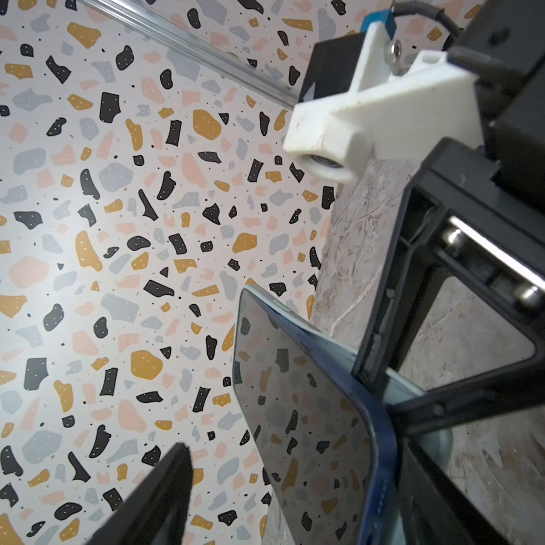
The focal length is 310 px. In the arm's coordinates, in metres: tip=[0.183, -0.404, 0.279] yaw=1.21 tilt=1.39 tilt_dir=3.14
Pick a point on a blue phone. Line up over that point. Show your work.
Blue phone: at (319, 424)
Spot straight below the gripper: (333, 462)
Offset right in the image ~ -0.003 m
Offset up in the image ~ 0.012 m
Image right, in the arm's axes = (cos(yaw), sin(yaw)) = (cos(1.21), sin(1.21)) = (0.353, 0.936)
Image up, in the arm's axes = (-sin(yaw), cos(yaw)) = (-0.936, 0.353)
Move = offset right * image right + offset up * image up = -0.003 * (0.353, 0.936) + 0.012 * (-0.936, 0.353) = (-0.012, 0.001) m
Goal = tip + move = (0.183, -0.404) + (-0.012, 0.001) = (0.171, -0.403) m
Distance to move = sqrt((-0.012)**2 + 0.001**2) = 0.012 m
Lined up before moving (within 0.02 m)? 0.012 < 0.02, so yes
